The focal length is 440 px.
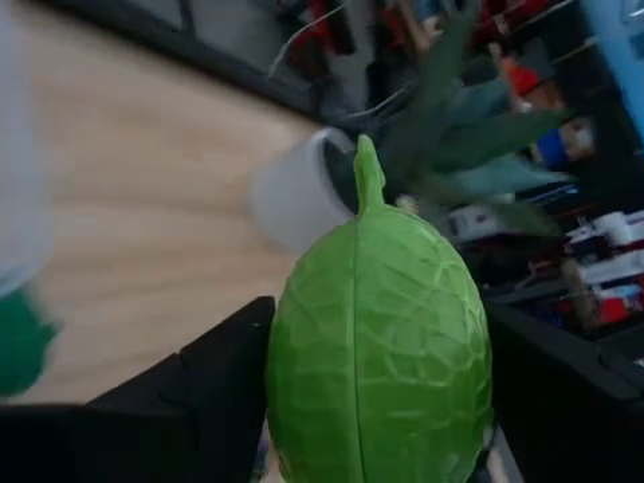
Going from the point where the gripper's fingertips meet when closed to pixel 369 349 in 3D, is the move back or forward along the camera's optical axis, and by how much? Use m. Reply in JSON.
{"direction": "back", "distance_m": 0.031}

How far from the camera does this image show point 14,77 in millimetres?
244

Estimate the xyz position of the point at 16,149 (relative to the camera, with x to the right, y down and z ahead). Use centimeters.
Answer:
(-16.0, -4.8, 23.1)

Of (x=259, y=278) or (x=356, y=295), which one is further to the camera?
(x=259, y=278)

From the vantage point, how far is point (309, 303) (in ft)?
0.274

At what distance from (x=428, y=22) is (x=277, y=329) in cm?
229.0

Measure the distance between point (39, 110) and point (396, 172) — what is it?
240 mm

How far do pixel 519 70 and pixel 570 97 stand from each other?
22.03 inches

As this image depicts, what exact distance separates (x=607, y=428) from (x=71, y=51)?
333mm

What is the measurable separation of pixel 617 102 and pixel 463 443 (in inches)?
189.63

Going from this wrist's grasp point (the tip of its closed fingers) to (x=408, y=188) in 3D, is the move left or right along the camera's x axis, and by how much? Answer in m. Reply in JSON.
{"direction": "right", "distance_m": 0.057}

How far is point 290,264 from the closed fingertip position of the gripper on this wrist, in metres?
0.293

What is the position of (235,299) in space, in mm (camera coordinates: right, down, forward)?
(-64, 43, 325)

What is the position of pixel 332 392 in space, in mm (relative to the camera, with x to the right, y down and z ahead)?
(2, 27, 77)

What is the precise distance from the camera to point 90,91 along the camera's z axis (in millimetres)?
283

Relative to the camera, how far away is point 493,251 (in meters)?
3.796

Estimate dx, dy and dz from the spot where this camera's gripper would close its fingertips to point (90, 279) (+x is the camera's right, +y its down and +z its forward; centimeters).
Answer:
(-14.0, 0.1, 13.0)

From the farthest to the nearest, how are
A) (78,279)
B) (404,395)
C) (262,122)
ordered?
1. (262,122)
2. (78,279)
3. (404,395)

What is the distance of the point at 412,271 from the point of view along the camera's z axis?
8.5 centimetres

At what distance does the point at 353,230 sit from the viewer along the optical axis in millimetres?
91

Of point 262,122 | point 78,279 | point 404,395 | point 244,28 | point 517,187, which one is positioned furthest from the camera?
point 244,28

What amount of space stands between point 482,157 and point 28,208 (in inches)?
11.67

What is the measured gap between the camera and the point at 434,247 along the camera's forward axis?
0.091m

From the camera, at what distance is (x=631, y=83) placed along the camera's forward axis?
3.831 meters

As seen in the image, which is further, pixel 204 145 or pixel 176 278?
pixel 204 145

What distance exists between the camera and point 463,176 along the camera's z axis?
337 millimetres
